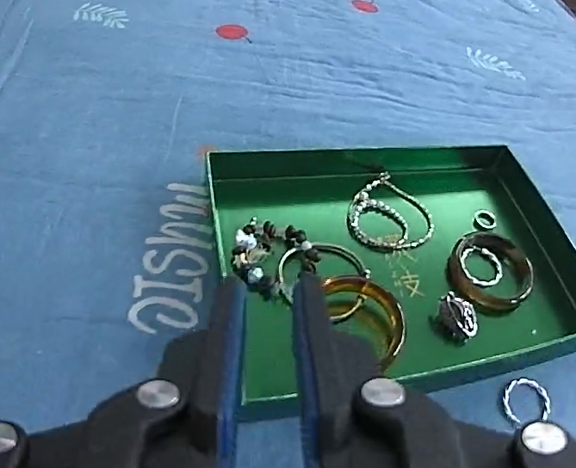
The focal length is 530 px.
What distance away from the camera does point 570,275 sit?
0.414 metres

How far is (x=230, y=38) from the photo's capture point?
0.631 meters

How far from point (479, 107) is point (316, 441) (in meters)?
0.615

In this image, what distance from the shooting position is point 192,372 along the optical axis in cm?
9.2

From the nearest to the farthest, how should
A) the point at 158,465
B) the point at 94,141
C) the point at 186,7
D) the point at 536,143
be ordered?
the point at 158,465 → the point at 94,141 → the point at 536,143 → the point at 186,7

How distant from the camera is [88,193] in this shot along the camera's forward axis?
1.386ft

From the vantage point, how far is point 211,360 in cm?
9.3

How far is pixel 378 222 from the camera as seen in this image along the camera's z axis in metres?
0.447

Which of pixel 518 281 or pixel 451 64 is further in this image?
pixel 451 64

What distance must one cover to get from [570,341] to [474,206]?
0.555 feet

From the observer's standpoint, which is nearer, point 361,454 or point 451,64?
point 361,454

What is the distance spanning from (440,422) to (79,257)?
0.352 meters

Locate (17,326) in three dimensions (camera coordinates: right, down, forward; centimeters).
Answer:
(-18.7, 7.1, 33.4)

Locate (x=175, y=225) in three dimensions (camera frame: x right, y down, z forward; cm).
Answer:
(-8.9, -0.5, 41.3)

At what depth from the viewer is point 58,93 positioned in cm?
50.8

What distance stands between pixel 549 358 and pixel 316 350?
33.9cm

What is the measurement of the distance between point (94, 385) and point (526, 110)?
1.958 ft

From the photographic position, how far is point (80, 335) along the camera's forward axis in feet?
1.109

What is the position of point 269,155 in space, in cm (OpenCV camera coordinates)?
(-1.6, -6.6, 44.2)

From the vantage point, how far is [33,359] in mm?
320

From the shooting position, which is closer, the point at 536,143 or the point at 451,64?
the point at 536,143

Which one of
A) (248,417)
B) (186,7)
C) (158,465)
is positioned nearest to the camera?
(158,465)

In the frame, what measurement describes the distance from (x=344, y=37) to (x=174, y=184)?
0.368 meters
